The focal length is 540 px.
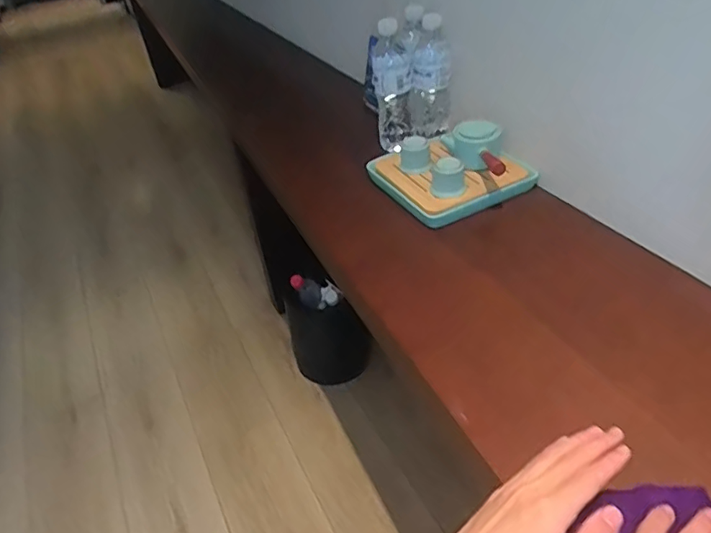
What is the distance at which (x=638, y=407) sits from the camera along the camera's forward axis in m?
0.542

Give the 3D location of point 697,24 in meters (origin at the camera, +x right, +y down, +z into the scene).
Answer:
(0.464, -0.327, 0.728)

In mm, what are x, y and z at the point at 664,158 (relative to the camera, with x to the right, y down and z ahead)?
(432, -151, 752)

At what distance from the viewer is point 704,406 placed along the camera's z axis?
52.7cm

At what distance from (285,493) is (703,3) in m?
1.313

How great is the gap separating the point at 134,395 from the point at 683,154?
1503 mm

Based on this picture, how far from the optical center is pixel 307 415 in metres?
1.420

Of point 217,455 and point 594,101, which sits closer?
point 594,101

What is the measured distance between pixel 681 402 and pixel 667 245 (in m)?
0.271

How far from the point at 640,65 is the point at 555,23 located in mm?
146

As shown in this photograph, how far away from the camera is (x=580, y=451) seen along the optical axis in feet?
1.378

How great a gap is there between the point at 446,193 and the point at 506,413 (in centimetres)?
36.7

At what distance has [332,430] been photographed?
1.424 m

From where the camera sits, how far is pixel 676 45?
0.747m

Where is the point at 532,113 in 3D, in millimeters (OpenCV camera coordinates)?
(282, -244, 858)

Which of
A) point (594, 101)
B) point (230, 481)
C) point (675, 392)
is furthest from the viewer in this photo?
point (230, 481)

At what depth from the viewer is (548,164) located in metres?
0.837

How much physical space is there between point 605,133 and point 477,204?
8.52 inches

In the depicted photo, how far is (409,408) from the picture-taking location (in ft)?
4.628

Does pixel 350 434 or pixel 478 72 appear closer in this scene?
pixel 478 72

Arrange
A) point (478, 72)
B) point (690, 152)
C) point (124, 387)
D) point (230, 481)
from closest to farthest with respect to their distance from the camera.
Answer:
point (690, 152) → point (478, 72) → point (230, 481) → point (124, 387)

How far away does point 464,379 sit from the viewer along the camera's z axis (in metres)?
0.571

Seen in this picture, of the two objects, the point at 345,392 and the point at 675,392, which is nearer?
the point at 675,392
